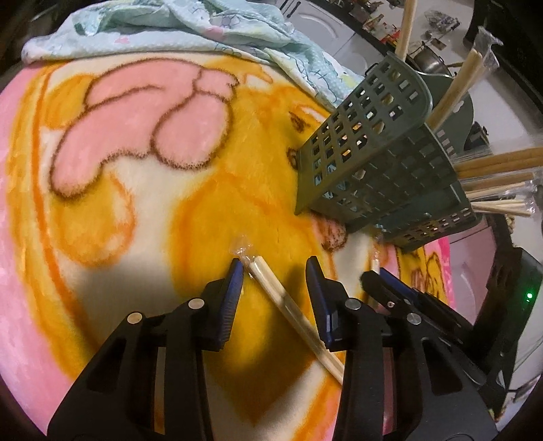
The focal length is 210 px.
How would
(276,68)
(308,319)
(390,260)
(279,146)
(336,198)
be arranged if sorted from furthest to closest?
(276,68)
(390,260)
(279,146)
(336,198)
(308,319)

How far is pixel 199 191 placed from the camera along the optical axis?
0.122m

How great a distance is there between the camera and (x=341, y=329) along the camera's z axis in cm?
6.7

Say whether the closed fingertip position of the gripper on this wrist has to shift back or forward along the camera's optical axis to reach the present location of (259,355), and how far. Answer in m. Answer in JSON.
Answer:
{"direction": "back", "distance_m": 0.030}

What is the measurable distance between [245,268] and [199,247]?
2.9 cm

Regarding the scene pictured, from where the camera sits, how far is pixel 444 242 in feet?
1.126

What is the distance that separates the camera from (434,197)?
0.128m

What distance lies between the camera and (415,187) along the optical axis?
0.385 ft

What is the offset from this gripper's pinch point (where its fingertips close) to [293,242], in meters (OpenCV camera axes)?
(0.015, -0.017, 0.012)

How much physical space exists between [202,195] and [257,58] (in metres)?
0.220

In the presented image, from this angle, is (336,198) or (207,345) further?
(336,198)

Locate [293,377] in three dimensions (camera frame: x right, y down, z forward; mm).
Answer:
(14, 102, 103)

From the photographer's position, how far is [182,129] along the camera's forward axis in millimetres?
132

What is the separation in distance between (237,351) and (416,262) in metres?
0.260

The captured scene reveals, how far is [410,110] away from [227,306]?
128 millimetres

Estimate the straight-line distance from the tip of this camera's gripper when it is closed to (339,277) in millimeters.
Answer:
58

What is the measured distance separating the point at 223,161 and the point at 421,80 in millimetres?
135

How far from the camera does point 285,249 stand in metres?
0.137

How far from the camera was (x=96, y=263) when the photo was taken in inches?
3.04

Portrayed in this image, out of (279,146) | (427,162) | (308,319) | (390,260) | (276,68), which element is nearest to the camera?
(427,162)

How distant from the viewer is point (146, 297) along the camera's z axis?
3.37 inches

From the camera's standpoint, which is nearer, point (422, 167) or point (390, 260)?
point (422, 167)

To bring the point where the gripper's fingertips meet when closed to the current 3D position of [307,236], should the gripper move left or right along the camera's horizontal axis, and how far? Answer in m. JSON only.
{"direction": "right", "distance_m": 0.027}

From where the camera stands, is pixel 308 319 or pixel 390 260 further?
pixel 390 260

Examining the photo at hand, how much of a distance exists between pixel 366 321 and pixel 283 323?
63 mm

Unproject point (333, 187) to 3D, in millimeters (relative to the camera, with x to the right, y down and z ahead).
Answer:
(40, -19, 131)

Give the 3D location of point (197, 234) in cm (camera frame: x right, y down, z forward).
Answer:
(-4.2, 1.1, 11.2)
